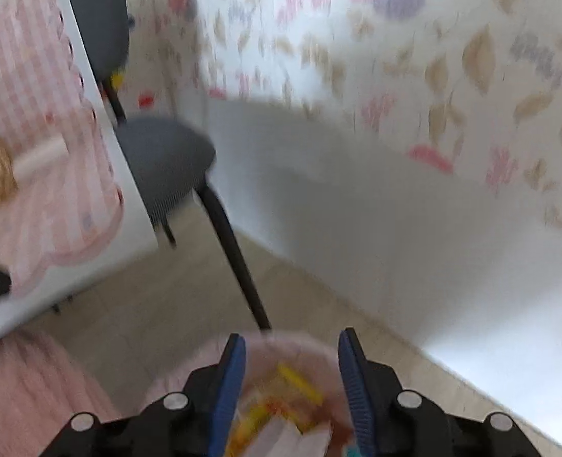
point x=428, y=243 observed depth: 467 millimeters
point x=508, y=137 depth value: 296 millimeters
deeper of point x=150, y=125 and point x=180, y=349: point x=180, y=349
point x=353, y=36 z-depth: 380 millimeters
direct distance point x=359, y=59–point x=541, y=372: 601 millimeters
